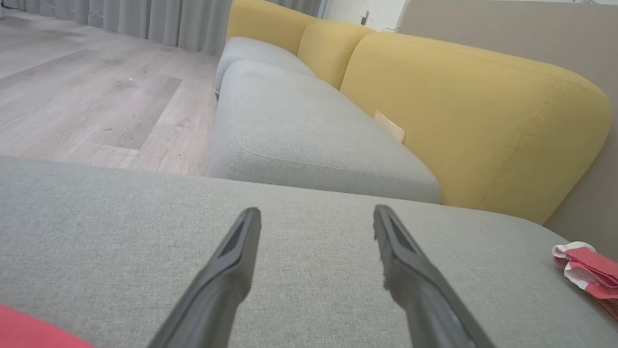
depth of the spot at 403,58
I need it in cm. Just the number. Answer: 110.2
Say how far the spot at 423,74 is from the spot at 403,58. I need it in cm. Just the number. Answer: 16.5
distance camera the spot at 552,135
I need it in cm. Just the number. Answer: 63.3
